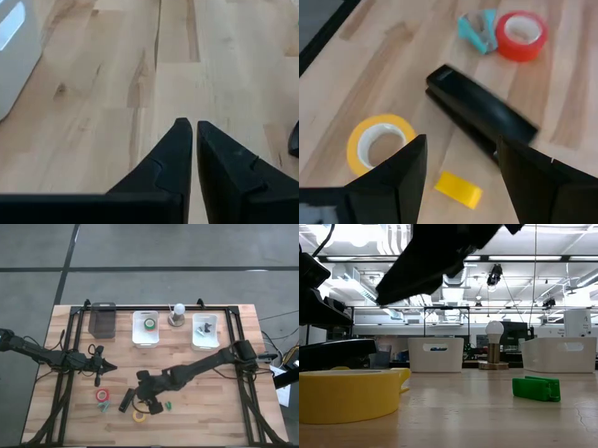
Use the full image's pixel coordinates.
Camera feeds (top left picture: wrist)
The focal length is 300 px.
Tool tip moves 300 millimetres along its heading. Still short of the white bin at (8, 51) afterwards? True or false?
False.
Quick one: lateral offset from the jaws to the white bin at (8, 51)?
13.4 centimetres left.
